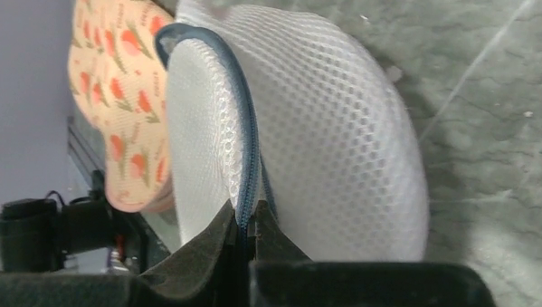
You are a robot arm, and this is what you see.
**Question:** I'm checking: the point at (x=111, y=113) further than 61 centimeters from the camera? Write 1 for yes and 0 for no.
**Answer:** 0

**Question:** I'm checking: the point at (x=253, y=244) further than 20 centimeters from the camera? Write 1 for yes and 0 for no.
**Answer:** 0

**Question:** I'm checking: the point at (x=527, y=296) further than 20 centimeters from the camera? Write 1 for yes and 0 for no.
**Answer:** 0

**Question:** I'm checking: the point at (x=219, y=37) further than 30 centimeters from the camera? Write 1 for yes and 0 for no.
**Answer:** 0

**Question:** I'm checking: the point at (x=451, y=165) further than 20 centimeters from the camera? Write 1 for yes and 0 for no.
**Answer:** 0

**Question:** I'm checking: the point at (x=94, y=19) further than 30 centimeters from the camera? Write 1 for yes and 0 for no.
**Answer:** 1

